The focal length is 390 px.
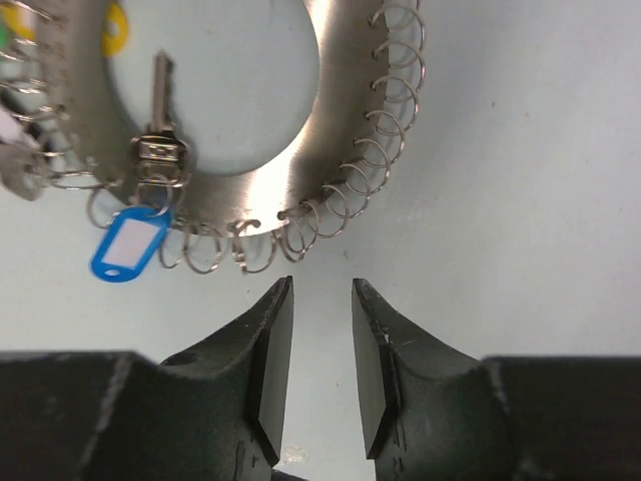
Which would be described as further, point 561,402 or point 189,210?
point 189,210

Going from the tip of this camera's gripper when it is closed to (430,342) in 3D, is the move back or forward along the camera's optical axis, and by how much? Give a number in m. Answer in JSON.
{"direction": "back", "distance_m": 0.062}

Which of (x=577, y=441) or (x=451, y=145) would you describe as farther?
(x=451, y=145)

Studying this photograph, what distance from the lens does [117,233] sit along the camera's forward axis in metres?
0.172

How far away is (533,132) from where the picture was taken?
163 mm

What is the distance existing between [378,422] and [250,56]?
145mm

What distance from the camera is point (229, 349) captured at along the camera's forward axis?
0.271ft

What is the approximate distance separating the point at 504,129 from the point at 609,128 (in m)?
0.044

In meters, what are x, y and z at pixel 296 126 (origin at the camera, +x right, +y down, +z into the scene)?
(-0.012, -0.050, 0.167)

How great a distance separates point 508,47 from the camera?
0.507 feet

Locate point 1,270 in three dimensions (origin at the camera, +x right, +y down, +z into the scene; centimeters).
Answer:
(-16.1, 1.4, 19.3)

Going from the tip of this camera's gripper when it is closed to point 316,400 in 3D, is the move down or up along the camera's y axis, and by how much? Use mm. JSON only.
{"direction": "down", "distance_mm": 68}

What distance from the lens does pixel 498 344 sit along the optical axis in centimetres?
19.3

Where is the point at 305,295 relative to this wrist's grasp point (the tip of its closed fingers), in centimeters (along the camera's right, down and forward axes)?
(-0.8, 0.8, 4.0)

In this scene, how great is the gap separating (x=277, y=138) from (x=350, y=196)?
4.0 cm

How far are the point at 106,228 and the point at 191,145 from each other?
5.7 cm

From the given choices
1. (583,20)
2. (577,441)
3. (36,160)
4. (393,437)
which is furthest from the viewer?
(36,160)

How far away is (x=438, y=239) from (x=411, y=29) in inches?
3.48

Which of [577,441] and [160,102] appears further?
[160,102]

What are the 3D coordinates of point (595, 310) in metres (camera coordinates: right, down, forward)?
(0.129, 0.032, 0.185)

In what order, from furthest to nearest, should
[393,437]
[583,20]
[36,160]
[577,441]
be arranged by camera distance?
[36,160] > [583,20] > [393,437] > [577,441]

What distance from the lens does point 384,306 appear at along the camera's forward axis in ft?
0.370

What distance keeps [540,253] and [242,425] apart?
163 millimetres

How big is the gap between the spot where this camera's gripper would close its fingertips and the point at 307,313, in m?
0.048

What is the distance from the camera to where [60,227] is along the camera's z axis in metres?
0.186

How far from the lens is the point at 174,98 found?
0.167 m

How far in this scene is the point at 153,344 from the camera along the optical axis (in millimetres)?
203
